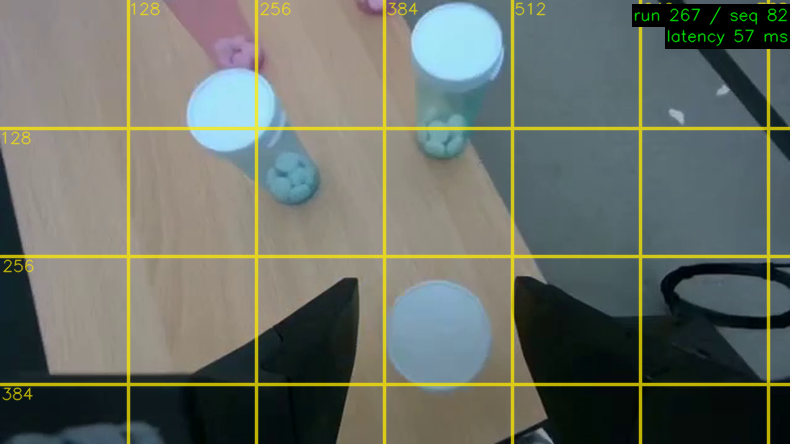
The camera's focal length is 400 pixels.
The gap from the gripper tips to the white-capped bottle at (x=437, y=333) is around 13 millimetres.
